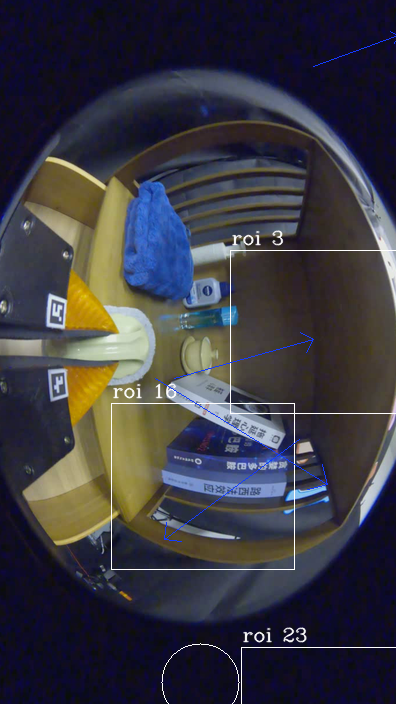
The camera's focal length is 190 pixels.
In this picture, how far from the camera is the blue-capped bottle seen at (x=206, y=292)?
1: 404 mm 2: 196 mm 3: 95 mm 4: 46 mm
1
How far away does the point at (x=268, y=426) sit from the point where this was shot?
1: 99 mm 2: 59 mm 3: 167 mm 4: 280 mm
4
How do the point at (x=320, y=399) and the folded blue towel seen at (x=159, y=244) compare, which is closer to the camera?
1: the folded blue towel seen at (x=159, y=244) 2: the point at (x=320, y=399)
1
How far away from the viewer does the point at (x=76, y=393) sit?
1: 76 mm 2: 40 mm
1
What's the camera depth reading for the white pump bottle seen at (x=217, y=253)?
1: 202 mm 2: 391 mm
2
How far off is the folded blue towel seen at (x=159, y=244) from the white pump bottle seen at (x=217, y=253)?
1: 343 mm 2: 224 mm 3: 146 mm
2
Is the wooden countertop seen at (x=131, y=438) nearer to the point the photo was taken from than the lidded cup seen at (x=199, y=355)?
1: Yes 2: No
1
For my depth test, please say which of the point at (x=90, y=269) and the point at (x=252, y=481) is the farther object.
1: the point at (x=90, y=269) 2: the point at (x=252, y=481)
2
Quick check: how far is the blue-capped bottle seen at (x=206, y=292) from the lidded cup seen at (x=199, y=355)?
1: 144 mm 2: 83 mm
1
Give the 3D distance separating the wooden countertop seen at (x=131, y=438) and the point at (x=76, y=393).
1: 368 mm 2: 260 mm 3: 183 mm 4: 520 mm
3
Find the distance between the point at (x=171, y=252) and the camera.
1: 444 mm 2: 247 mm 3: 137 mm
2
